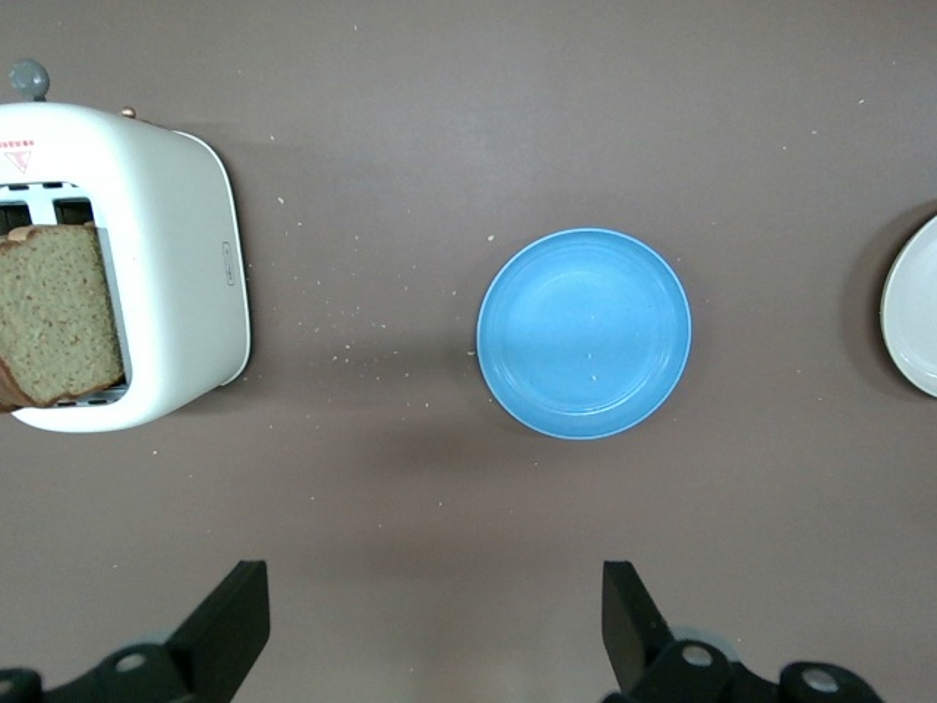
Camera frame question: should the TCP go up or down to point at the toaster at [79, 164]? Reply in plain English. In the picture, up.
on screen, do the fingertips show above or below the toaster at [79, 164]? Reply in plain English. In the picture, the fingertips are below the toaster at [79, 164].
